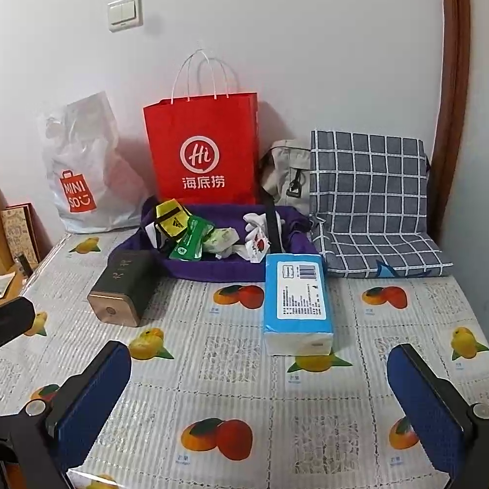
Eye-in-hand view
The blue tissue pack seen at (298, 323) has a width of 8.6 centimetres.
Between the red paper bag seen at (203, 140) and the blue tissue pack seen at (298, 323), the distance is 42.5 centimetres.
The depth of the blue tissue pack seen at (298, 323) is 37.3 centimetres.
